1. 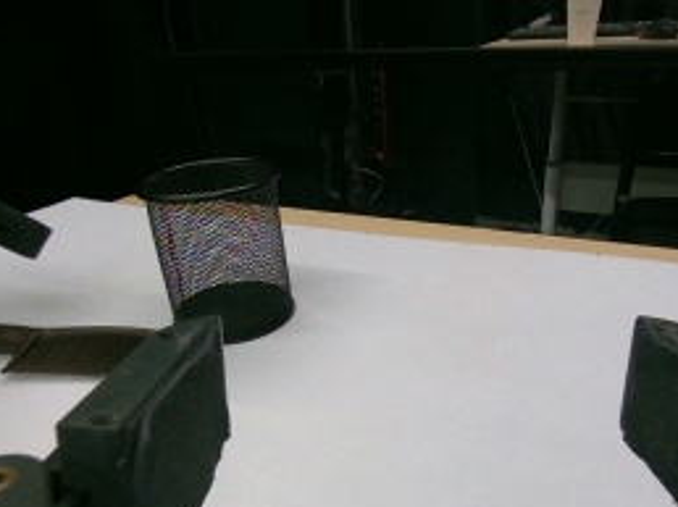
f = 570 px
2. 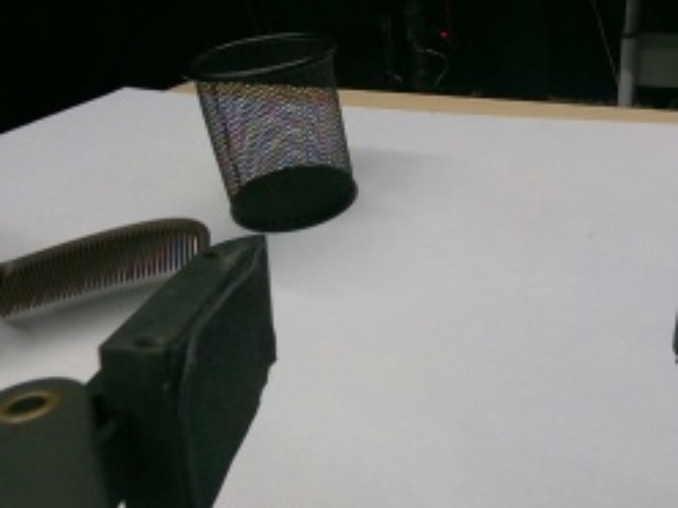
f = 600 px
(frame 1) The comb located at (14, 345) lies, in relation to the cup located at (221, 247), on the left side of it in the image.
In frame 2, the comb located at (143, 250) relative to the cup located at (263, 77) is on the left.
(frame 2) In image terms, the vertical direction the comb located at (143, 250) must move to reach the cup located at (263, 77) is up.
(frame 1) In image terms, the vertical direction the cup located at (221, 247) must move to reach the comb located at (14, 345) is down.
